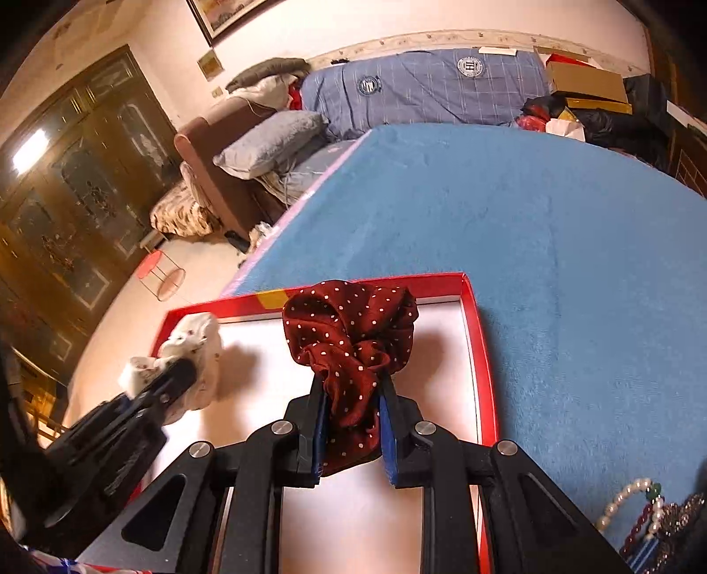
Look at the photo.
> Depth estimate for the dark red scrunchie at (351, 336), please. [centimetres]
11.3 centimetres.
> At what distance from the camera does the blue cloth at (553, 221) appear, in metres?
0.198 metres.
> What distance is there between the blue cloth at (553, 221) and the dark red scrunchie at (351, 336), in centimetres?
23.3 centimetres.
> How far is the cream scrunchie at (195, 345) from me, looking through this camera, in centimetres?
15.7 centimetres.
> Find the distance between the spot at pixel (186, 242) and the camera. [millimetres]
2299 millimetres.
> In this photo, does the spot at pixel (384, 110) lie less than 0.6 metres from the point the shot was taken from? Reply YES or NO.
NO.
